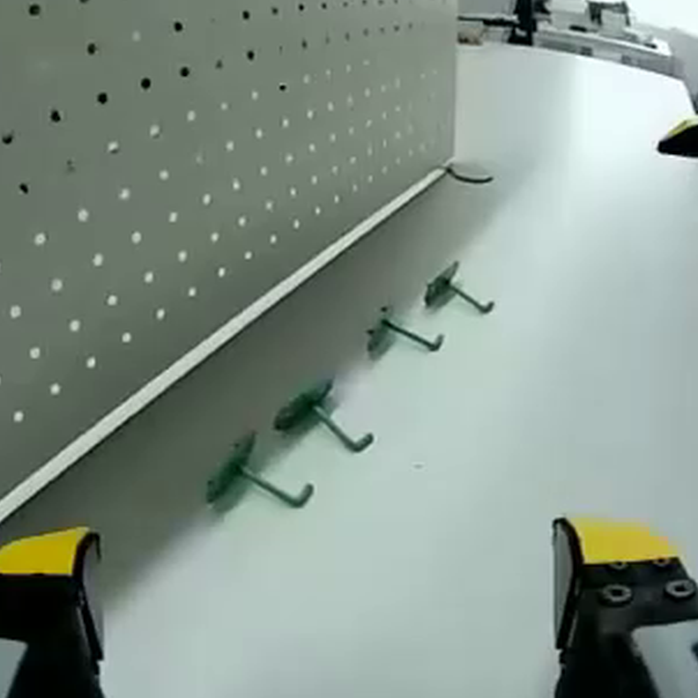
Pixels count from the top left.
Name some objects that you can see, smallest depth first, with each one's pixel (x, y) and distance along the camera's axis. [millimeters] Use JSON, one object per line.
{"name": "green hook", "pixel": [234, 470], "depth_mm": 238}
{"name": "green hook", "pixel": [310, 403], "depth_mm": 271}

